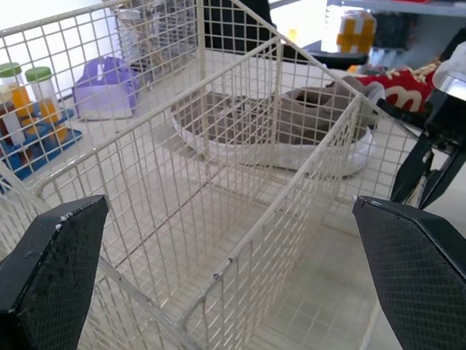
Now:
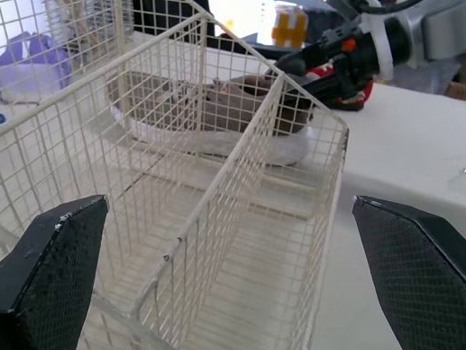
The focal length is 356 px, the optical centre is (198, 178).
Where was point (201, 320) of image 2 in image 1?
[259, 339]
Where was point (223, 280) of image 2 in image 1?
[282, 300]
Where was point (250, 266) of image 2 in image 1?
[310, 287]
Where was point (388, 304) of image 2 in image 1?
on the gripper
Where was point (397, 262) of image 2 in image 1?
on the gripper
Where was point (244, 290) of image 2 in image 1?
[303, 312]
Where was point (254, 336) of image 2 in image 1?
out of view
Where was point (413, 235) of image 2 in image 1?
on the gripper
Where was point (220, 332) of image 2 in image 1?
out of view
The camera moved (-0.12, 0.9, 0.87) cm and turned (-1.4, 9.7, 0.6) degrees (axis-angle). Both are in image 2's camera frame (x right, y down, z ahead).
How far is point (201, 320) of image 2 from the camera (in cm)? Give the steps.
Same point in image 1: (259, 339)
Lens distortion: small
With the camera's turn undone = (259, 339) rotated by (1.4, -9.7, -0.6) degrees = (199, 326)
Parallax in y = 326 - 320 = 6 px, too small to triangulate
Estimated depth: about 27.5 cm
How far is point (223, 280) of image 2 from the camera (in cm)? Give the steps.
Same point in image 1: (282, 300)
Lens distortion: small
With the camera's turn undone = (282, 300) rotated by (1.4, -9.7, -0.6) degrees = (221, 287)
Parallax in y = 287 - 280 = 7 px, too small to triangulate
Estimated depth: about 30.6 cm
